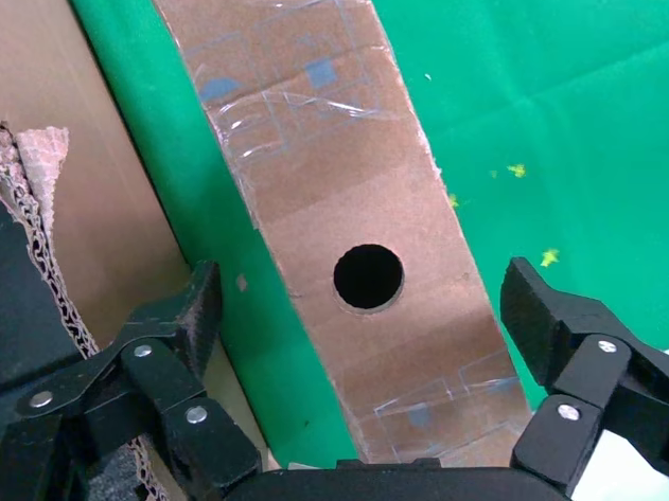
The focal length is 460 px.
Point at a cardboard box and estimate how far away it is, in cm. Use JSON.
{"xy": [288, 58], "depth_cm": 11.1}
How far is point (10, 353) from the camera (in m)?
0.372
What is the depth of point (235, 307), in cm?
36.6
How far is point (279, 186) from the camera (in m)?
0.116
